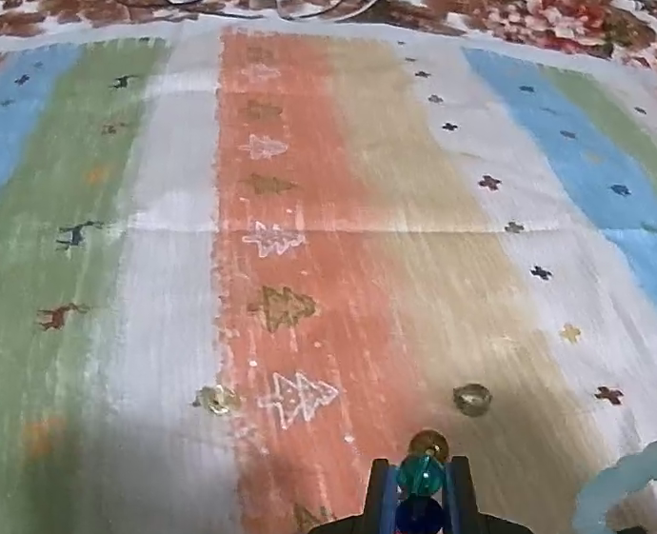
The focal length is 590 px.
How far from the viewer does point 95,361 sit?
316 millimetres

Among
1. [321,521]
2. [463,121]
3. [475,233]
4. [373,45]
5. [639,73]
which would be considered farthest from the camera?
[639,73]

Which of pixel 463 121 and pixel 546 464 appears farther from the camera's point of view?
pixel 463 121

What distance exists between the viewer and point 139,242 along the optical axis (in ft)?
1.305

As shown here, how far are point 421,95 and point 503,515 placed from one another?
18.98 inches

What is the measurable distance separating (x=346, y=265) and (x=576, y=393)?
17.5 centimetres

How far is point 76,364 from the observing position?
0.313m

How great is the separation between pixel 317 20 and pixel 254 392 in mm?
614

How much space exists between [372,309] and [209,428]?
134 mm

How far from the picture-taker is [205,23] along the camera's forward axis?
723mm

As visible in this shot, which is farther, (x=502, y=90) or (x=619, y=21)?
(x=619, y=21)

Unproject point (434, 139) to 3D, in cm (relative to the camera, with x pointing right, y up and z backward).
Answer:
(10.0, 12.5, -55.4)

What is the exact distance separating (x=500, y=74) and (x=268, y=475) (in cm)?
62.1

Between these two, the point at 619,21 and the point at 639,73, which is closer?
the point at 639,73

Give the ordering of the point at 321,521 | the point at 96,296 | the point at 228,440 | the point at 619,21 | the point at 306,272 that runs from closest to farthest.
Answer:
the point at 321,521 → the point at 228,440 → the point at 96,296 → the point at 306,272 → the point at 619,21

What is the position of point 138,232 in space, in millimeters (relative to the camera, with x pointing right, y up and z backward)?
(-136, 27, -405)

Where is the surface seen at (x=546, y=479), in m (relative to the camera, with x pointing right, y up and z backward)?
(0.116, -0.114, -0.285)

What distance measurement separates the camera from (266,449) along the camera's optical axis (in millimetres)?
286

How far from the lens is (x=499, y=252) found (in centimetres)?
43.1

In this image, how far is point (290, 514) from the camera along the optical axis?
0.260 m

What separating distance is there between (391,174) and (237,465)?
30.0cm

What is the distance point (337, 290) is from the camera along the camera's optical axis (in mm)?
382

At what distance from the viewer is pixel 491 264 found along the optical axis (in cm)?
42.0
